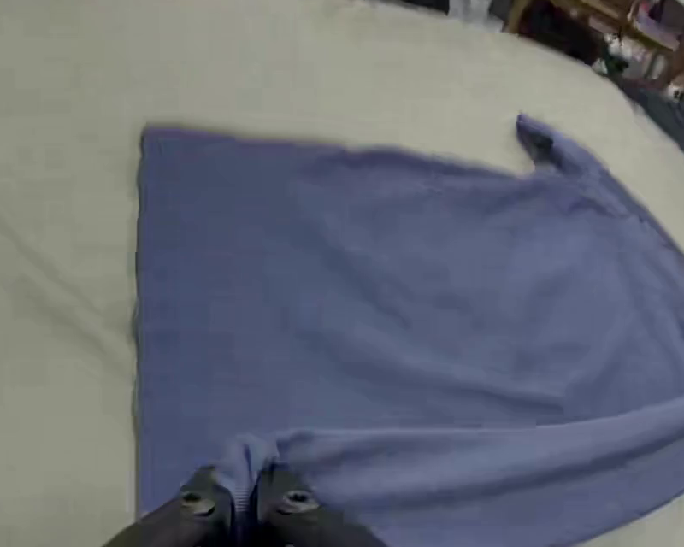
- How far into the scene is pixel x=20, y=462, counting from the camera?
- approximately 0.189 m
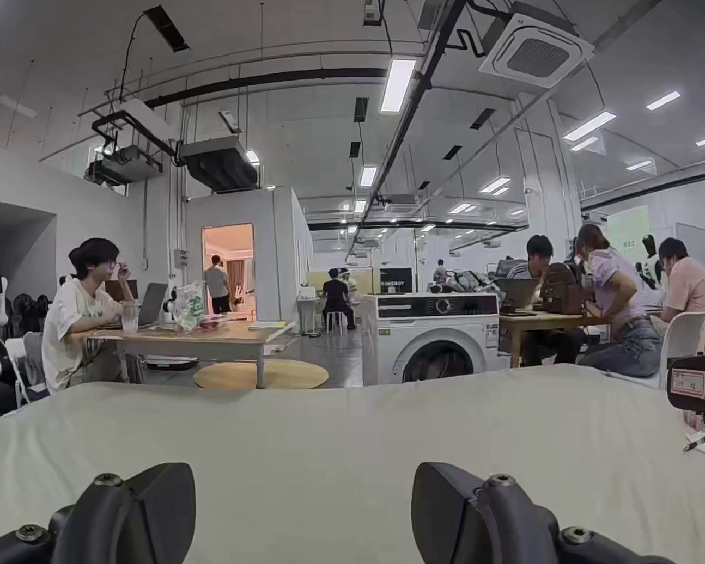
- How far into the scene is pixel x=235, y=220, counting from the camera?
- approximately 6.097 m
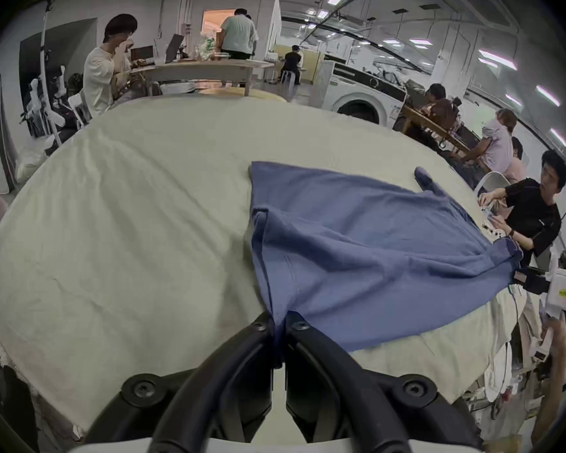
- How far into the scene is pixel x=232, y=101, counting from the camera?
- approximately 0.664 m
